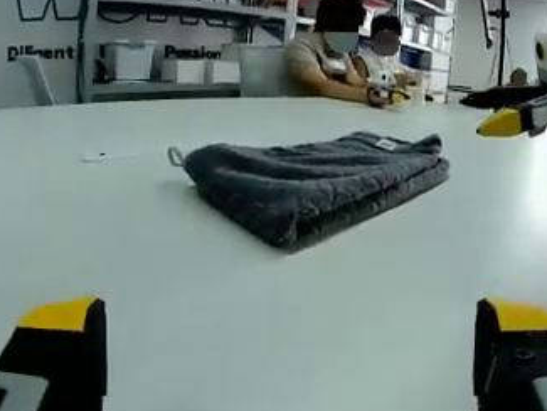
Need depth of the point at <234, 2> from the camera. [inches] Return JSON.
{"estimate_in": 113.2}

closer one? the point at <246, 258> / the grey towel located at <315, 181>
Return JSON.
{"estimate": "point at <246, 258>"}

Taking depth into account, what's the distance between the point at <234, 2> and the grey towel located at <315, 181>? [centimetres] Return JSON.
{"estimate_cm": 315.5}

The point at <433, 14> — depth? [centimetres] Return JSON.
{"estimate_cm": 411.9}

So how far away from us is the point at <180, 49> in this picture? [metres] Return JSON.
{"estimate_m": 2.726}

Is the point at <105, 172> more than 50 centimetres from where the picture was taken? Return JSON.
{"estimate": false}

